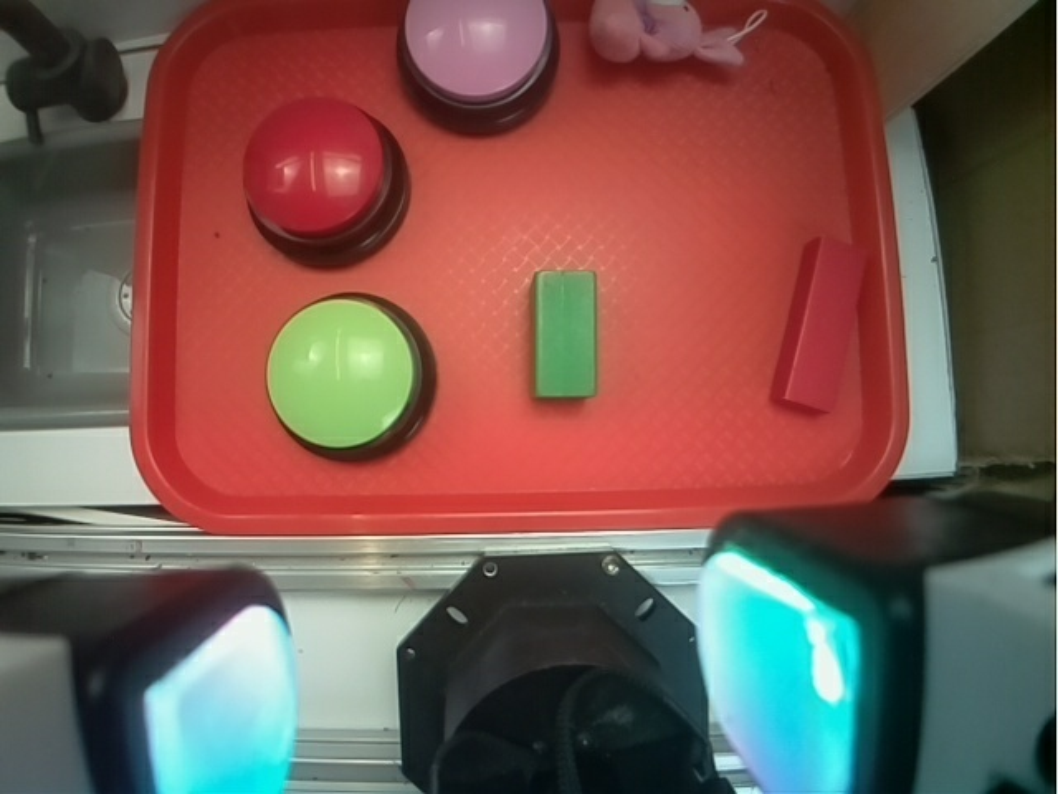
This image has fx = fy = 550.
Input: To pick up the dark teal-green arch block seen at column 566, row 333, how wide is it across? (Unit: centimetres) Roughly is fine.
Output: 3
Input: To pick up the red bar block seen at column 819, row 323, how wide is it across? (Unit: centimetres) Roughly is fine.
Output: 3
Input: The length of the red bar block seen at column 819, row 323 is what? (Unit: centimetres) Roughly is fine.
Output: 9
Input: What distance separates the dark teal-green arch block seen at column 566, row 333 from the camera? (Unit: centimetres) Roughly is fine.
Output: 26
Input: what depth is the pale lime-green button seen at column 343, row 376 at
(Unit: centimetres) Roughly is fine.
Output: 25
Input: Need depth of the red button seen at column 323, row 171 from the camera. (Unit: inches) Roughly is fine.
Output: 10
